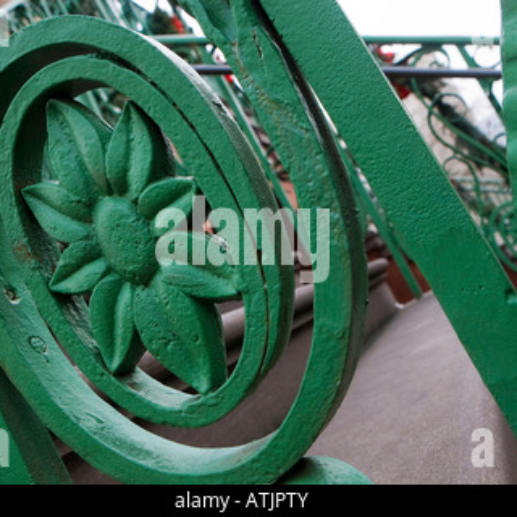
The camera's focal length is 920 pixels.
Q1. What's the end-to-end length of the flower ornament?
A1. 12.1 cm

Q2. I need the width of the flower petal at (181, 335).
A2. 2.9 cm

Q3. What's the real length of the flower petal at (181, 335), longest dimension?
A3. 4.5 cm

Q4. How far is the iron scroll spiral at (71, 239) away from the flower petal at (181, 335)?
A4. 6.1 cm

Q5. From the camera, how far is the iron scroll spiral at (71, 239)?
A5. 36.2 cm

